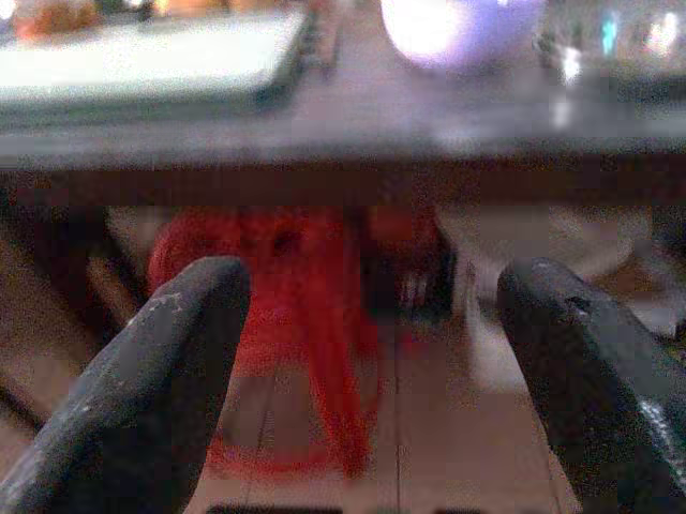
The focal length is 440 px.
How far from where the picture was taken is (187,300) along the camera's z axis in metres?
0.074

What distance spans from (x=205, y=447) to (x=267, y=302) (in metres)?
0.448

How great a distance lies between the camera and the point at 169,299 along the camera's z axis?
0.074m

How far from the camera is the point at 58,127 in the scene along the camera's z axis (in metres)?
0.340

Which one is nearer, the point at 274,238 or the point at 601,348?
the point at 601,348

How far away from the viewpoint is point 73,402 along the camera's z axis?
0.191 feet

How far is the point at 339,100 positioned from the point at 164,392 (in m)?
0.315

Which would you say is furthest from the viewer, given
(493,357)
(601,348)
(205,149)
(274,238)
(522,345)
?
(493,357)

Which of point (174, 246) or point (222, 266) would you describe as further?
point (174, 246)

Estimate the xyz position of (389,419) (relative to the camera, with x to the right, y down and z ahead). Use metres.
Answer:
(0.084, 0.323, 0.868)

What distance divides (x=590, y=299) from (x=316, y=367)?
52.7 cm

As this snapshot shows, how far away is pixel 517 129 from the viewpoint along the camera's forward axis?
286 mm

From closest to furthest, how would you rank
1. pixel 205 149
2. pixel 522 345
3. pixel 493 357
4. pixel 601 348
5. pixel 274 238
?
pixel 601 348, pixel 522 345, pixel 205 149, pixel 274 238, pixel 493 357

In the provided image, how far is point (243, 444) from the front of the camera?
837 mm

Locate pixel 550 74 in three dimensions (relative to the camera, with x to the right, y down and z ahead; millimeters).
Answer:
(165, -149, 352)

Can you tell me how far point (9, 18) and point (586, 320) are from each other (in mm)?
621

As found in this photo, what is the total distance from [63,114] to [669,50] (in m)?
0.476

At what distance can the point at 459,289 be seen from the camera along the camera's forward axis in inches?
35.30

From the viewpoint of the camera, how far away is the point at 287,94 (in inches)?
14.11

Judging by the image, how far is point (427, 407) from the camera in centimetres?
87.6

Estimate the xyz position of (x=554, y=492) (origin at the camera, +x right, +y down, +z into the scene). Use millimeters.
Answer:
(360, 408, 753)

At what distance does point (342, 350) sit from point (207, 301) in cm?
52.4

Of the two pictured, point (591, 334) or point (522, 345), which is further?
point (522, 345)
